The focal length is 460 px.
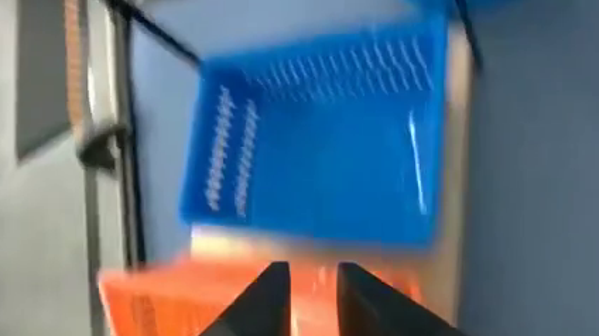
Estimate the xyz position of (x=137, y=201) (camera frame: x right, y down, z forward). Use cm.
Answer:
(-16.9, 3.5, 46.5)

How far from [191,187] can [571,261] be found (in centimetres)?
24.8

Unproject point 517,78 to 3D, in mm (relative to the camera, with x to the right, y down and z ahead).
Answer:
(156, -64, 342)

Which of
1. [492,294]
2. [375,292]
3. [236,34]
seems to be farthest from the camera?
[236,34]

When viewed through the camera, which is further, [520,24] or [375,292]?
[520,24]

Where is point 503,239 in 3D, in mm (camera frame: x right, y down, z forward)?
(139, 49, 318)

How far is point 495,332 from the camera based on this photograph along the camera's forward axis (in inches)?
11.95

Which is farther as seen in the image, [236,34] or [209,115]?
[236,34]

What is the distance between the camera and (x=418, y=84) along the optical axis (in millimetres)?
298

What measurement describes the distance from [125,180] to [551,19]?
1.316 ft

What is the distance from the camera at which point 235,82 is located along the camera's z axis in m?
0.33

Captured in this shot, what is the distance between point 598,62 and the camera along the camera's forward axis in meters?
0.32

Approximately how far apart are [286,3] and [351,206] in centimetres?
20.8

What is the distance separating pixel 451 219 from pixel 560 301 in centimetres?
9.0

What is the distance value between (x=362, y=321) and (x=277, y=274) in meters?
0.02

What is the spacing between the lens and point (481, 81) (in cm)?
35.2

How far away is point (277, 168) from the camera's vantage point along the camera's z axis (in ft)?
1.12

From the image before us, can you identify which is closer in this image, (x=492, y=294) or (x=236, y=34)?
(x=492, y=294)

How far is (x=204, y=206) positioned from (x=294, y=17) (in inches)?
7.90

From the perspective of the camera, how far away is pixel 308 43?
0.905ft

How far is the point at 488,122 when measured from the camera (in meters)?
0.34

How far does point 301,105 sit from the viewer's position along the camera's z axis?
1.128ft

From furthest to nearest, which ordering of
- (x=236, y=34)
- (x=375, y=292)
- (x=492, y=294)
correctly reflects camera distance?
(x=236, y=34) → (x=492, y=294) → (x=375, y=292)
